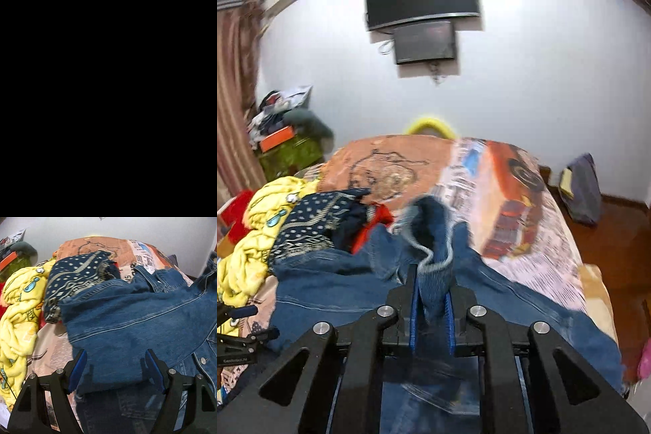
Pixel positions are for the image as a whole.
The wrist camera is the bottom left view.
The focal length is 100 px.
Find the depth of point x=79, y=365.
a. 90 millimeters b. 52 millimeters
a.
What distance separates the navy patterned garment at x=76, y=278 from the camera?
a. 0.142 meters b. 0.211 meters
b.
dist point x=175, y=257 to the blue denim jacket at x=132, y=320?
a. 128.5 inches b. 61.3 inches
b.
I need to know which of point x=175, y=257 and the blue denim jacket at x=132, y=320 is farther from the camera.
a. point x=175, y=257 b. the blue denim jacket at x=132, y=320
a.
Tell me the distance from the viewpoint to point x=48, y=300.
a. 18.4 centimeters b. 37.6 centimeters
a.
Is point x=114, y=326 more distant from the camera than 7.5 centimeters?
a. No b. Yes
b.
